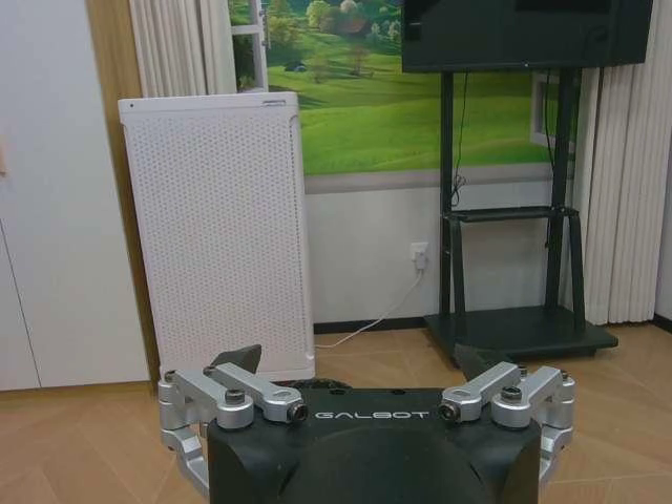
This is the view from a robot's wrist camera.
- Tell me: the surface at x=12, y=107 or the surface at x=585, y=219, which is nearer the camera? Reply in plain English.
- Going with the surface at x=12, y=107.
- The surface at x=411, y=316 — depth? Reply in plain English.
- It's 2.06 meters away.
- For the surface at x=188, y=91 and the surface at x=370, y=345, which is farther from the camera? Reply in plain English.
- The surface at x=370, y=345, by depth.
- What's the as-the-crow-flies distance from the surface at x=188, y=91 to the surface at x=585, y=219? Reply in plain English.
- Estimated: 1.77 meters.
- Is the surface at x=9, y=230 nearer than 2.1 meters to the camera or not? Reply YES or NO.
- YES
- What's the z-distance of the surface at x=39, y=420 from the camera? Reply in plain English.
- Looks like 1.43 meters.
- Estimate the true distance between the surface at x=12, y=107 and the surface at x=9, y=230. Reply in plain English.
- Best guess: 0.39 meters.
